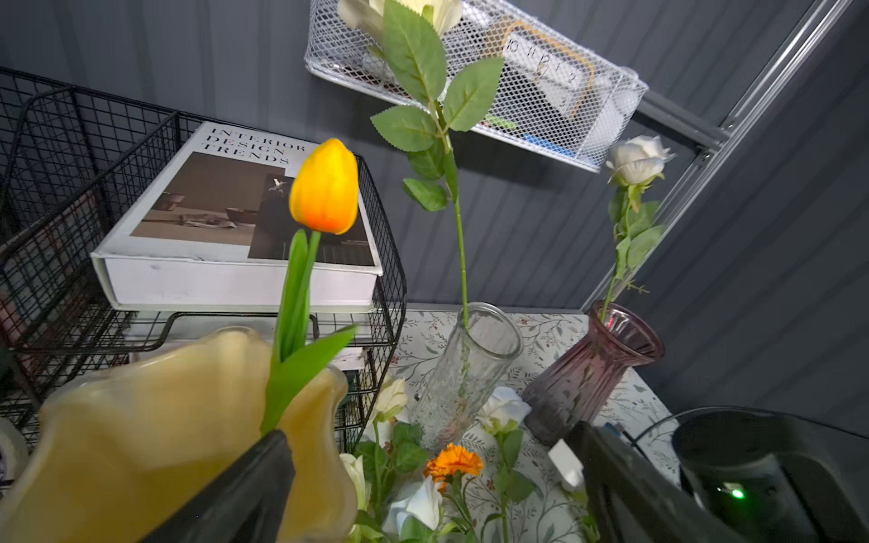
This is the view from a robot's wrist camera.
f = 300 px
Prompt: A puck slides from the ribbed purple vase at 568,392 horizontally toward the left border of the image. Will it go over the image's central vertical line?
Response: yes

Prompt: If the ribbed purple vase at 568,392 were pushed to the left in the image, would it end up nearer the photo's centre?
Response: yes

